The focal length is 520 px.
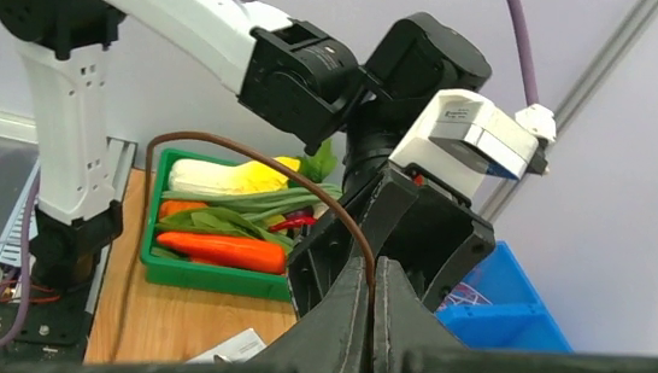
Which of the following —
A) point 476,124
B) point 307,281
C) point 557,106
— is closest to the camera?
point 476,124

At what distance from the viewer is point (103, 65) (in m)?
0.516

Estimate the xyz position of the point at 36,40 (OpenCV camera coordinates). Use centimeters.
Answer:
(-24.3, -12.1, 45.6)

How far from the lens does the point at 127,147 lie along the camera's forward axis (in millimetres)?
923

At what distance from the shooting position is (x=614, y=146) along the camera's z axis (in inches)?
33.69

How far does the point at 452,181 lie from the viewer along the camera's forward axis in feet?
0.946

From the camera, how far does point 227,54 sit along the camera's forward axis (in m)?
0.383

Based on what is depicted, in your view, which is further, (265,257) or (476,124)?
(265,257)

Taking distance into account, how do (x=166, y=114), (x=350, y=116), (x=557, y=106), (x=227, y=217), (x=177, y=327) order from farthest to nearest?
1. (x=557, y=106)
2. (x=166, y=114)
3. (x=227, y=217)
4. (x=177, y=327)
5. (x=350, y=116)

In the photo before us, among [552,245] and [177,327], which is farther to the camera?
[552,245]

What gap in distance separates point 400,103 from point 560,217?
718mm

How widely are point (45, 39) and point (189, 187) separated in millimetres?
375

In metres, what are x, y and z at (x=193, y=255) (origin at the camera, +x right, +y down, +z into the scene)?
(-0.186, 0.096, 0.730)

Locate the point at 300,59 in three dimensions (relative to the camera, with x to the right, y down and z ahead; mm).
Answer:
(-18, -85, 358)

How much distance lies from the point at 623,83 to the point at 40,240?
0.909 m

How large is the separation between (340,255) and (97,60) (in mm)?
342

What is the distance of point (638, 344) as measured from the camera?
0.727 meters

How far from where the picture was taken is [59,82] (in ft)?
1.622

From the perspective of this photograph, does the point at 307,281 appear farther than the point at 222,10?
No

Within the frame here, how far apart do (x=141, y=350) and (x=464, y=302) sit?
1.797 feet

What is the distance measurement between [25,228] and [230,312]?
0.911 feet

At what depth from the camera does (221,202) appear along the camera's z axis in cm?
79.6

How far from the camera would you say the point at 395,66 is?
33.7 cm
